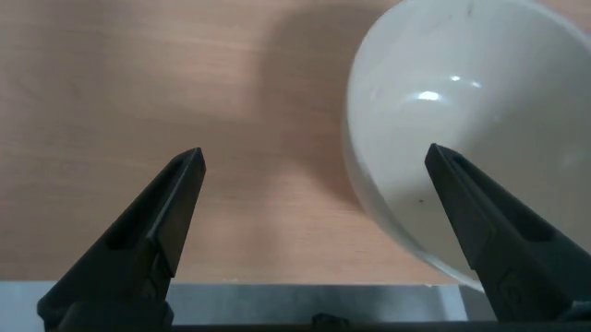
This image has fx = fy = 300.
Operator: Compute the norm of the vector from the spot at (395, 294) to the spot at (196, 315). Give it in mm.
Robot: ~582 millimeters
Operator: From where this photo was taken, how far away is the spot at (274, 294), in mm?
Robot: ~866 millimeters
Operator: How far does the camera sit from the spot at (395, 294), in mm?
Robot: ~897 millimeters
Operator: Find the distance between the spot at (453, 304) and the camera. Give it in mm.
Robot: ~915 millimeters
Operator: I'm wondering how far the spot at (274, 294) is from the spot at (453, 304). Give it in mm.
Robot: ~551 millimeters
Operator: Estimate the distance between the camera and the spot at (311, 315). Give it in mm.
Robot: ~861 millimeters
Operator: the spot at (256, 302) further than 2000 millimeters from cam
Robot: no
